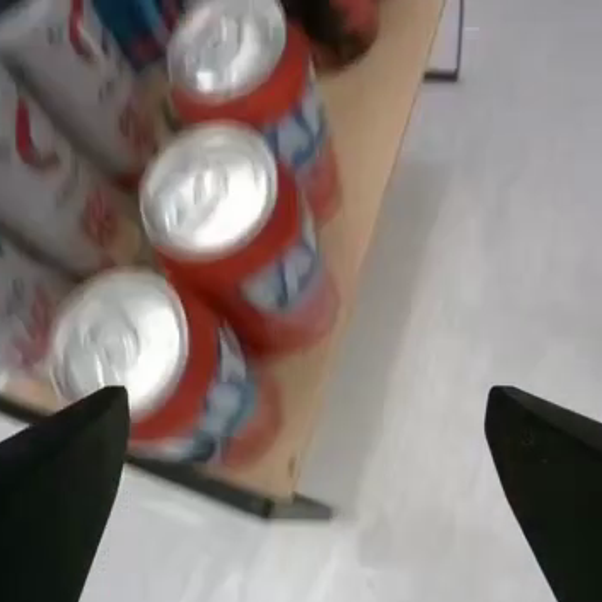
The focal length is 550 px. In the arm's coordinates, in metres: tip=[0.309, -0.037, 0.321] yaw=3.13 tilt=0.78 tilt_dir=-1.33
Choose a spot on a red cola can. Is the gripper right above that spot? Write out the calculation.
Red cola can: pixel (225, 219)
Going straight down, the gripper lands at: (375, 509)
Offset right in the image ≈ -0.035 m
Offset up in the image ≈ 0.085 m
Image right, in the arm's axes = (cos(yaw), sin(yaw)) = (cos(3.13), sin(3.13)) = (-1.000, 0.012)
Image up, in the arm's axes = (-sin(yaw), cos(yaw)) = (-0.012, -1.000)
Move = offset right × image right + offset up × image up = -0.035 × (-1.000, 0.012) + 0.085 × (-0.012, -1.000) = (0.034, -0.085) m
New position = tip + move = (0.309, -0.037) + (0.034, -0.085) = (0.343, -0.122) m
Length of the move = √(0.034² + (-0.085)²) = 0.092 m
Lined up (within 0.02 m)? 0.092 ≥ 0.02, so no
